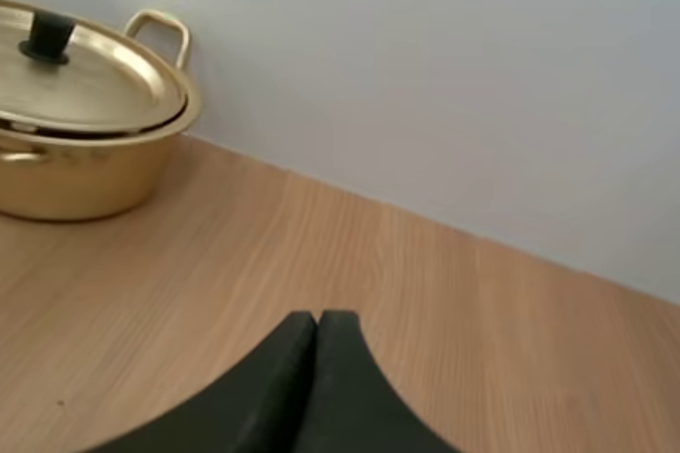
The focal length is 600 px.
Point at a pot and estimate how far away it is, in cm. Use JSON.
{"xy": [62, 117], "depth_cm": 31.3}
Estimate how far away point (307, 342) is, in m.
0.10
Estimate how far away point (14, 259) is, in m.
0.32
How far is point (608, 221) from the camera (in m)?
0.50
